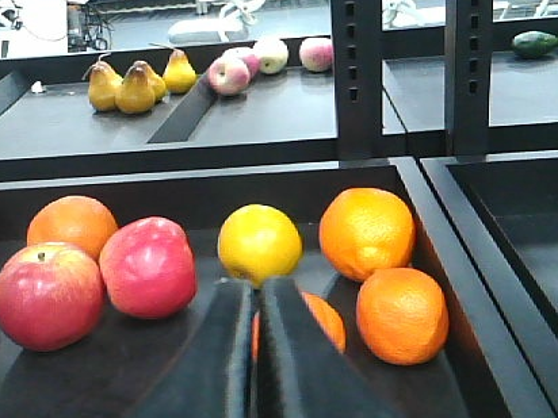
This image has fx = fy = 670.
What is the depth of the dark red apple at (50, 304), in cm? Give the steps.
True size ≈ 9.5 cm
Endpoints: (31, 245), (64, 345)
Apparent size = sqrt((64 - 31)^2 + (345 - 245)^2) = 105 px
Depth = focal length * true size / apparent size = 670 * 9.5 / 105 = 60.6 cm
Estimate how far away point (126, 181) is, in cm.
80.0
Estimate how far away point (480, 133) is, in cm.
78.1
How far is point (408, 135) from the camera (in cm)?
86.9
